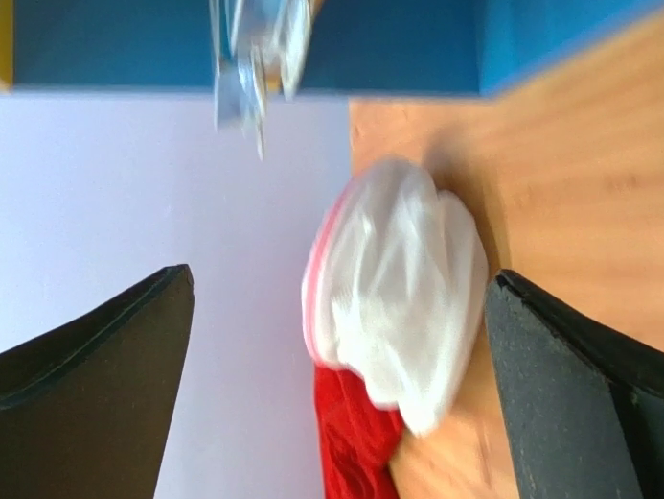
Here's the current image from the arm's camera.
Input: Taking 16 cm as the threshold, is pixel (507,33) beyond it from the camera? Write 1 for yes and 0 for no.
Output: 1
Input: Distance from pixel (400,264) to pixel (245,371)?
Output: 42.8 cm
Input: Estimate the camera's range to pixel (150,420).
Output: 12.4 cm
Input: Tell me how far it is between pixel (551,124) and pixel (177,26).
Output: 19.7 cm
Input: please estimate depth for pixel (568,0)
Output: 26.9 cm
Input: pixel (245,371) further from lens than pixel (551,124)
Write 1 for yes and 0 for no.
Output: 1
Input: Give me the range from the camera to pixel (400,264).
Output: 36.6 cm
Input: Pixel (177,26) is how far from the camera?
Output: 31.2 cm
